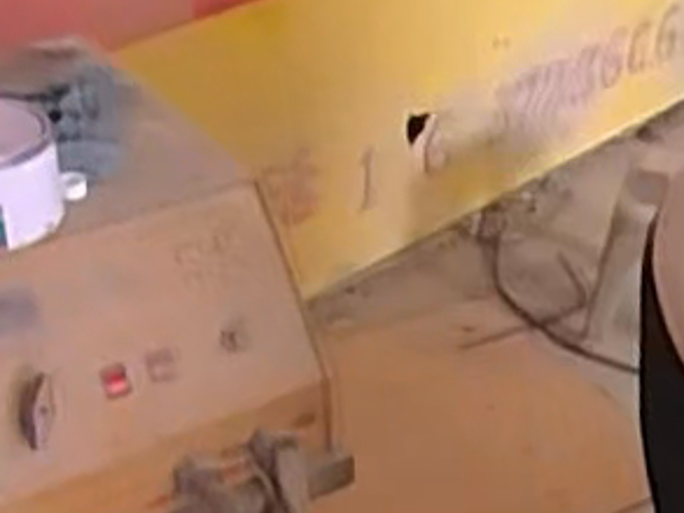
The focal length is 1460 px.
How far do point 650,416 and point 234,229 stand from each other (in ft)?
1.53

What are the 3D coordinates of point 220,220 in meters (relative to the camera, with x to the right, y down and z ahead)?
(-0.119, -0.035, 1.461)

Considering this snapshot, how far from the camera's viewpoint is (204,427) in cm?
143.0

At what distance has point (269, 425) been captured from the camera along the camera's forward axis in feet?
4.81

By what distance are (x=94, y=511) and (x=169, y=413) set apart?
4.64 inches

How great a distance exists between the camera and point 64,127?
4.865 feet

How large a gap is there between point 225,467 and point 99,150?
1.105 ft

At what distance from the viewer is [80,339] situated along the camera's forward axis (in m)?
1.38

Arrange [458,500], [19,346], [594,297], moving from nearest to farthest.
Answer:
[19,346]
[458,500]
[594,297]

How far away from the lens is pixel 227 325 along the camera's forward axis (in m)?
1.43

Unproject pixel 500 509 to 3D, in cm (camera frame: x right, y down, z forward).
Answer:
(26.6, 42.8, 243.2)

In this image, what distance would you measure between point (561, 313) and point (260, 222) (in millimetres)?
1571

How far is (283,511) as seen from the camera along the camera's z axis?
148.2cm

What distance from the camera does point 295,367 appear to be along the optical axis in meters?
1.49

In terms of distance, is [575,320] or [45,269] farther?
[575,320]

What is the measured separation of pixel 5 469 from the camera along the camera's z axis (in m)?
1.38

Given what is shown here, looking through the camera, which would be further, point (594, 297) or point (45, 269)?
point (594, 297)

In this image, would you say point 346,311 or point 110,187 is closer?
point 110,187

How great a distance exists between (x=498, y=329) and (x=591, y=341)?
0.642ft

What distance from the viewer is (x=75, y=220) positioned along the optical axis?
1.43 metres

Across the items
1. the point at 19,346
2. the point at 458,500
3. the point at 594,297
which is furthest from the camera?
the point at 594,297

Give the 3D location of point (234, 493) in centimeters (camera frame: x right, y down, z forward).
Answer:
(-10.7, 23.7, 146.9)

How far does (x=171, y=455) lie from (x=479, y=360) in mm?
1486
